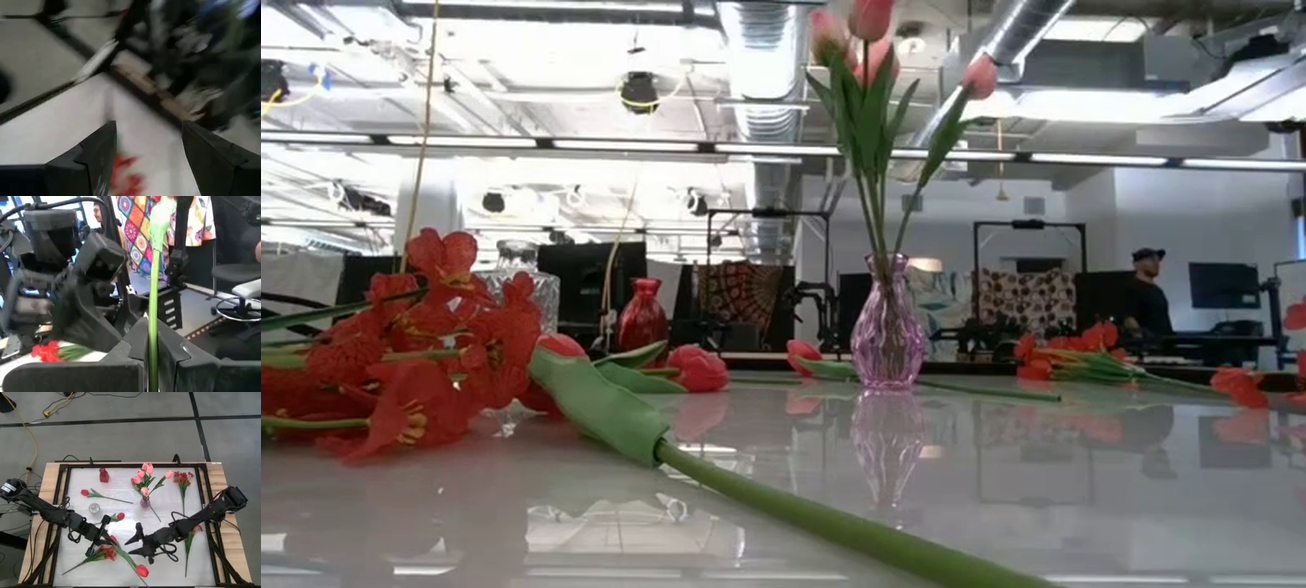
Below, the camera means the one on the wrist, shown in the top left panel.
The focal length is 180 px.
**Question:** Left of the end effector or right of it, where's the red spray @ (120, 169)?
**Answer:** left

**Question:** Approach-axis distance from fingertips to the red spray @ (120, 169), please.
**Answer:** 0.149 m

